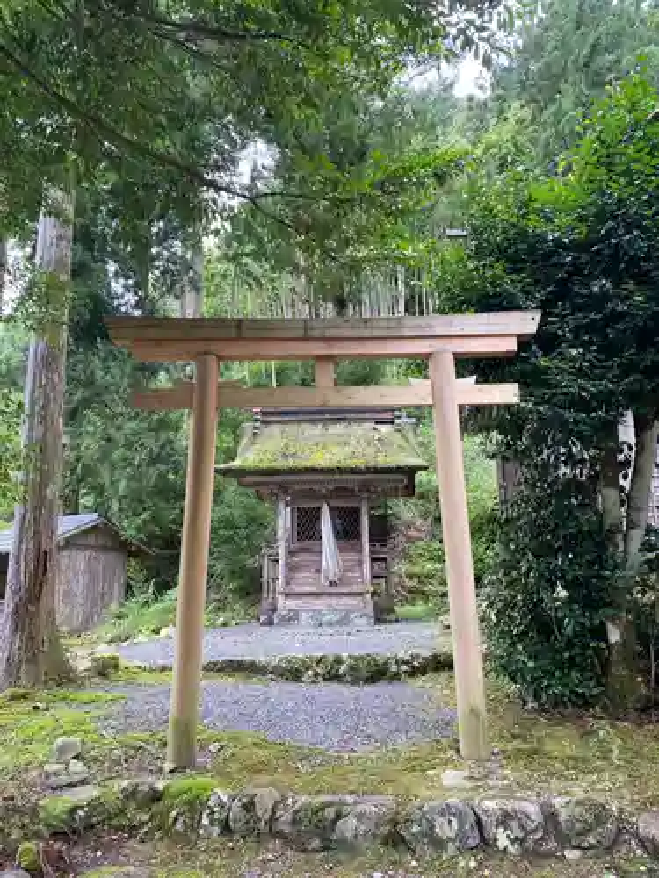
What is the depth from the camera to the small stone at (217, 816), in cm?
313.2
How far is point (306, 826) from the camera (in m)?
3.043
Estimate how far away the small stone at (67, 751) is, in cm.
391.6
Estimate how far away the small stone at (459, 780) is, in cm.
334.0
